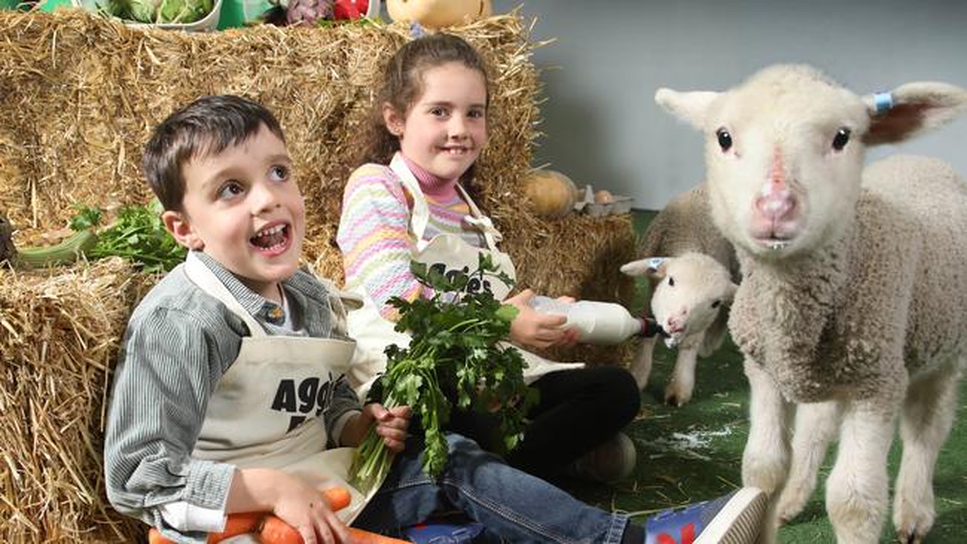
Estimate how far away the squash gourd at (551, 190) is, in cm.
381.4
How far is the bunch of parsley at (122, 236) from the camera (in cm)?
242.2
